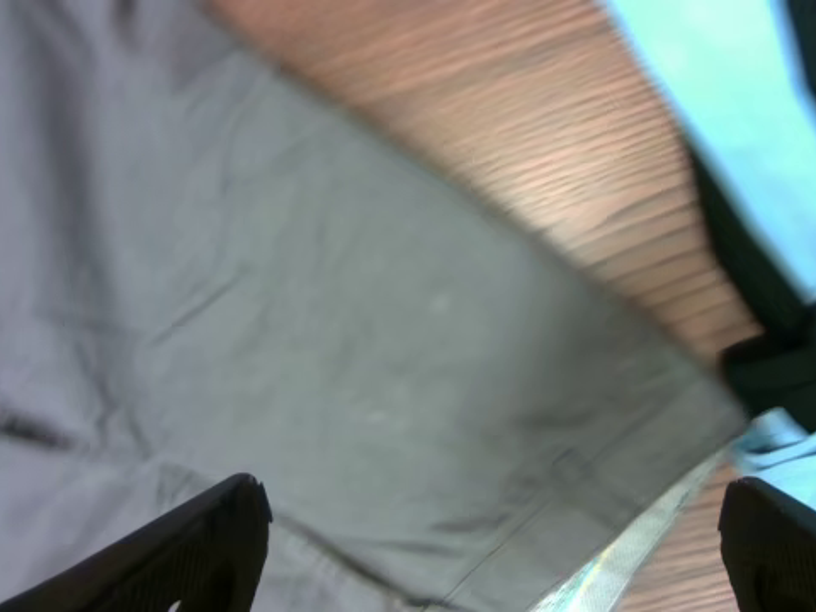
In the left-right direction, the light-blue cloth at pixel (x=714, y=50) is displaced from the claw by 4.0 in to the right.
Measured along the approach axis, the fingertips are short of the light-blue cloth at pixel (x=714, y=50) by 8.2 in.
In the camera picture, the jaws need to travel toward the light-blue cloth at pixel (x=714, y=50) by going up.
